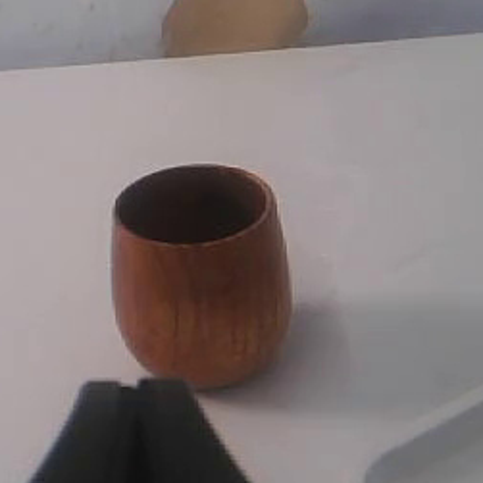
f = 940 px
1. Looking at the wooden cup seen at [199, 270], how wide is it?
72 millimetres or so.
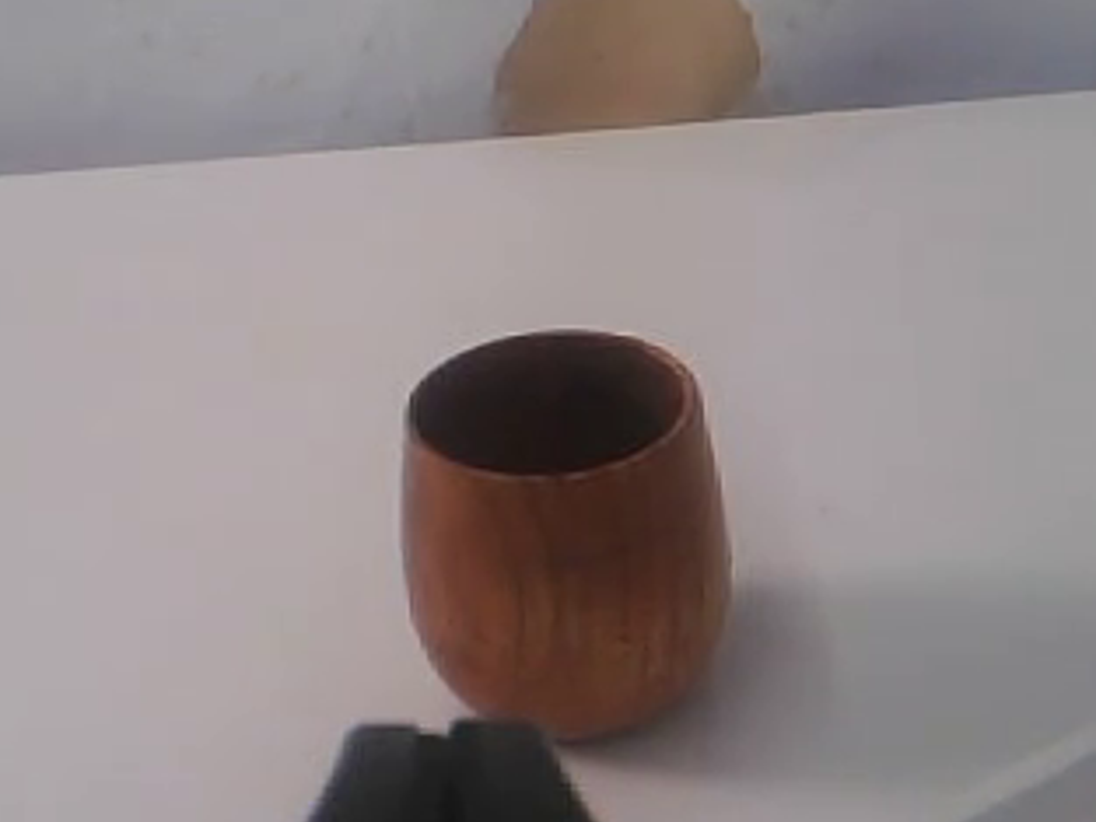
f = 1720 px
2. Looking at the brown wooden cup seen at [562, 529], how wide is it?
71 millimetres or so.
